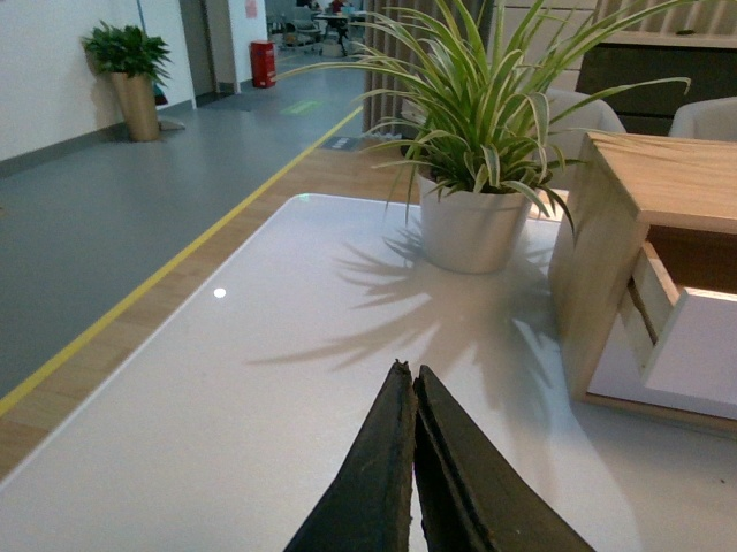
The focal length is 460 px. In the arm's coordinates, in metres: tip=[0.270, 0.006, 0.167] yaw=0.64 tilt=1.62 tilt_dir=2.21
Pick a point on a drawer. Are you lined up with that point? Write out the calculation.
Drawer: at (691, 346)
Where the gripper would land, going straight down: below the picture
Gap right in the picture ≈ 0.202 m
Gap up in the picture ≈ 0.158 m
Picture right, in the arm's axes = (cos(yaw), sin(yaw)) = (cos(0.64), sin(0.64)) = (0.802, 0.597)
Picture up, in the arm's axes = (-sin(yaw), cos(yaw)) = (-0.597, 0.802)
Move = gap right × picture right + gap up × picture up = 0.202 × (0.802, 0.597) + 0.158 × (-0.597, 0.802) = (0.068, 0.247) m
Goal = tip + move = (0.270, 0.006) + (0.068, 0.247) = (0.338, 0.253) m
Length of the move = √(0.068² + 0.247²) = 0.256 m
Lined up (within 0.02 m)? 0.256 ≥ 0.02, so no
